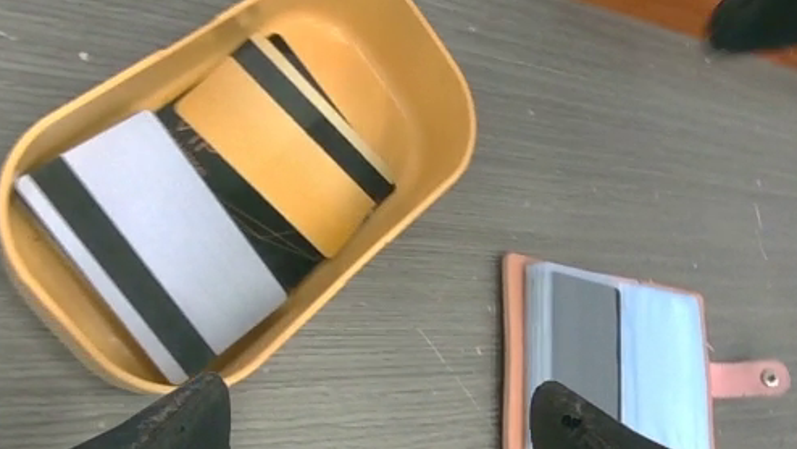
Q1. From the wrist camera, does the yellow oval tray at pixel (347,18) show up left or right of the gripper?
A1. left

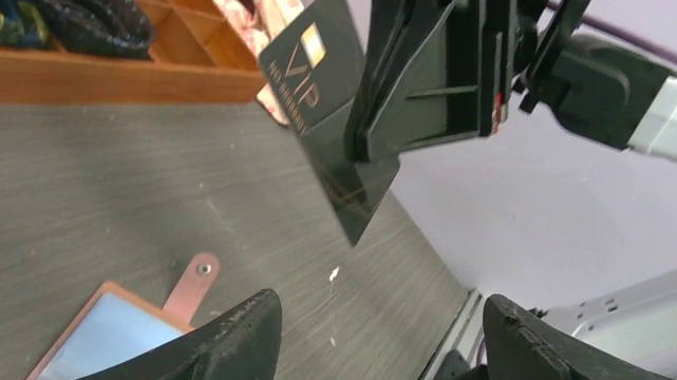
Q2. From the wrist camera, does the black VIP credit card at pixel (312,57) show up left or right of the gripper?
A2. left

